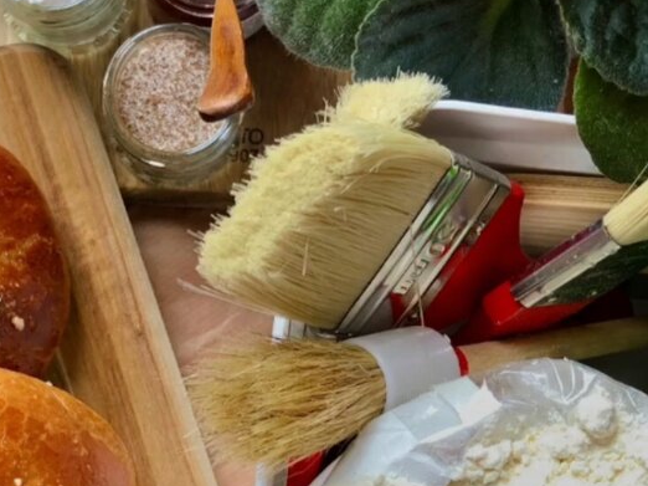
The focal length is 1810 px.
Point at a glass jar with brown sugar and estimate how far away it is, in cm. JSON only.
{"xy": [164, 106], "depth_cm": 58.5}
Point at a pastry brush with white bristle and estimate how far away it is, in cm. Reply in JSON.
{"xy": [380, 375], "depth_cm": 51.0}
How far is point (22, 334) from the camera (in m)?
0.566
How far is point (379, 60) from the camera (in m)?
0.496
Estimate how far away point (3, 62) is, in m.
0.593
